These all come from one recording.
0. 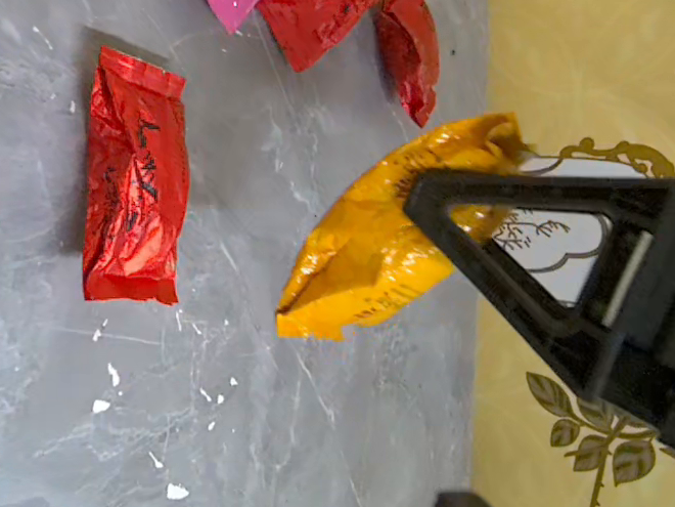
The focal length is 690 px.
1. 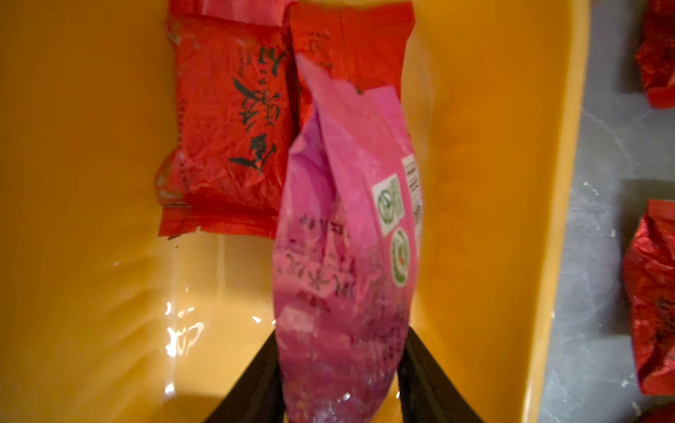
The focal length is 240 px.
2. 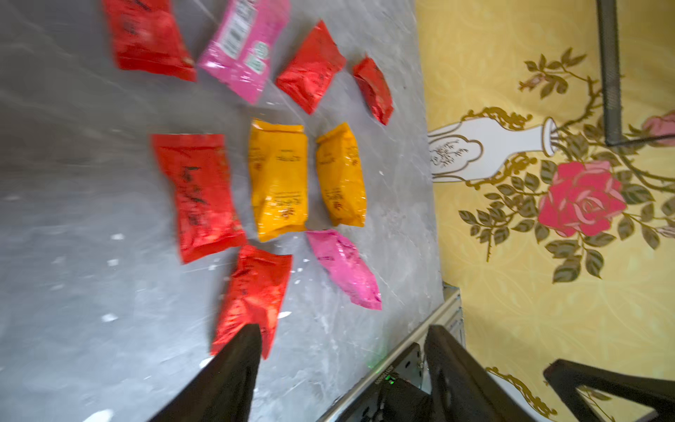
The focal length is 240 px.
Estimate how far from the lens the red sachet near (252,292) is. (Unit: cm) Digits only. 21.7
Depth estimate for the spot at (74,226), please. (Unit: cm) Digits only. 16.7
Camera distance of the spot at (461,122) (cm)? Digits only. 53.5
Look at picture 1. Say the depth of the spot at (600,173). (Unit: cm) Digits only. 14.3
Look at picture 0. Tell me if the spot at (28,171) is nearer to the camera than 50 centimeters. yes
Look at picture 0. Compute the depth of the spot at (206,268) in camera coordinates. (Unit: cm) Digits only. 36.2
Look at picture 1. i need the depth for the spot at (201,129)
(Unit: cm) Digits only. 8.9
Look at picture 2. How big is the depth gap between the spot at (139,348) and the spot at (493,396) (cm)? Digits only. 12.5
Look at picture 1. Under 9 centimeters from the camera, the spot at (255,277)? no
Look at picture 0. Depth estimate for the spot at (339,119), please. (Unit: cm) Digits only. 47.6
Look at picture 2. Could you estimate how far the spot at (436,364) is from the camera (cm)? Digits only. 8.2
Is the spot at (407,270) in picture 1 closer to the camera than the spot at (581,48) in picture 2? yes
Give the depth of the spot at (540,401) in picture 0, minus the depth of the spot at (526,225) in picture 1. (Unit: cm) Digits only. 67.1
